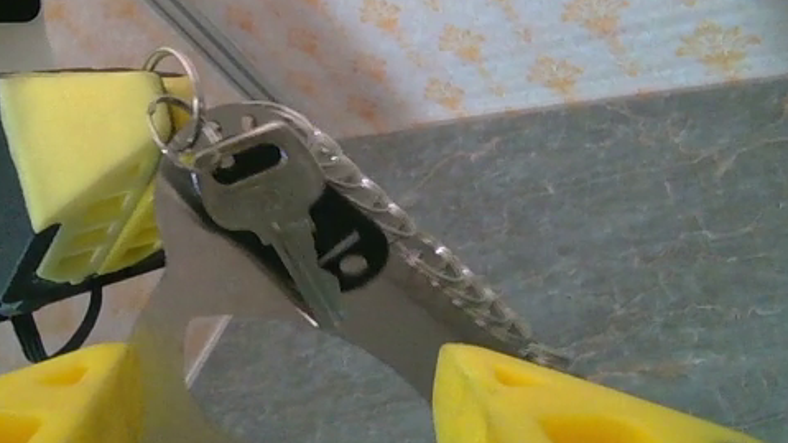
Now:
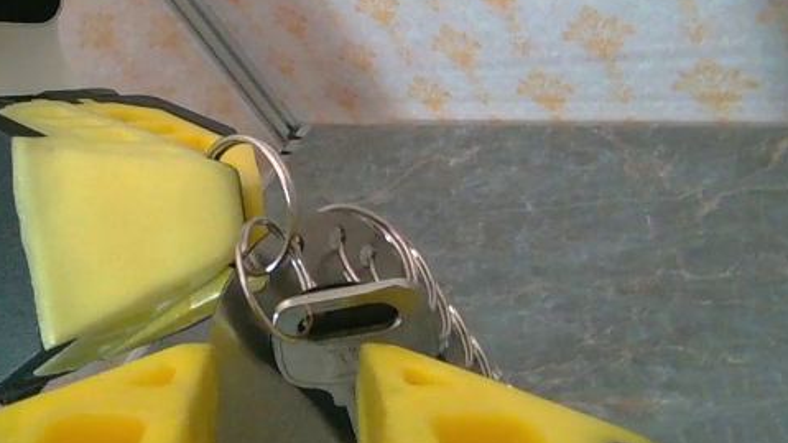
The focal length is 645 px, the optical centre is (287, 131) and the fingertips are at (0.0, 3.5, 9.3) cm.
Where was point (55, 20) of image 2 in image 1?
[39, 22]
